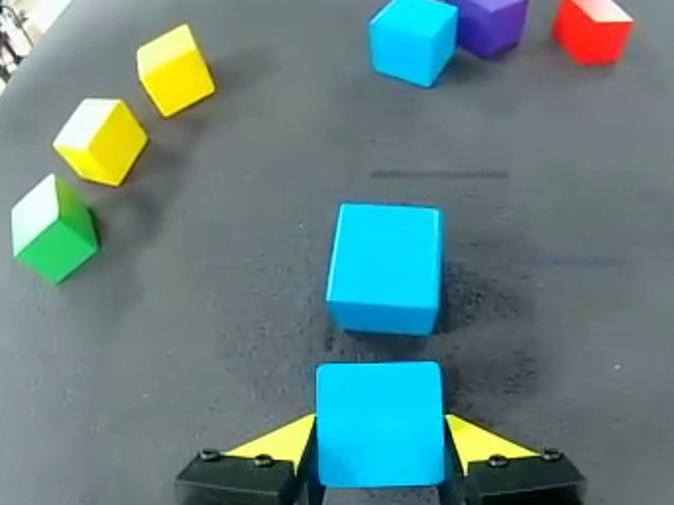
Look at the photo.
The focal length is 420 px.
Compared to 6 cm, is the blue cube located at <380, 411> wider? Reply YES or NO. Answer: NO.
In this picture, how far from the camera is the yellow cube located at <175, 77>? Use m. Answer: Its depth is about 0.162 m.
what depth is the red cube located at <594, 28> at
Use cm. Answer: It's 16.4 cm away.
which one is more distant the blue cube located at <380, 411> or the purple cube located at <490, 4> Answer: The purple cube is deeper.
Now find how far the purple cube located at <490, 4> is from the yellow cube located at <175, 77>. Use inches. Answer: It comes to 6.0 in.
